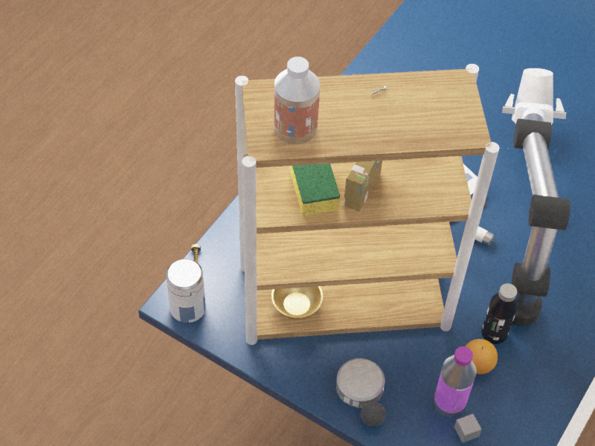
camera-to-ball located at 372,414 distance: 1.94 meters
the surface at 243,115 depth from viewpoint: 1.78 meters
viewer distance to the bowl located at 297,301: 2.09 meters
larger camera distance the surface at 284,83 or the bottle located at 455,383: the bottle located at 455,383
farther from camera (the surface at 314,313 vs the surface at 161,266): the surface at 161,266
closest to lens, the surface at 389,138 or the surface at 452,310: the surface at 389,138
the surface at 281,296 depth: 2.09 meters
